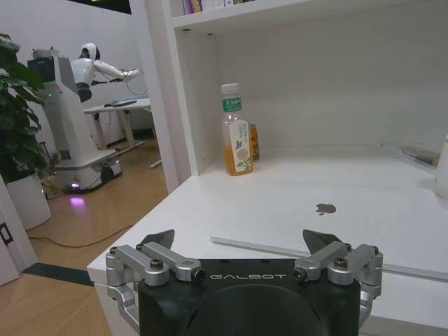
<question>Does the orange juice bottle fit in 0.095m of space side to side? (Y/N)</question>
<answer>Y.</answer>
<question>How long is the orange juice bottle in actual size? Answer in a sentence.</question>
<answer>I make the orange juice bottle about 0.199m.</answer>
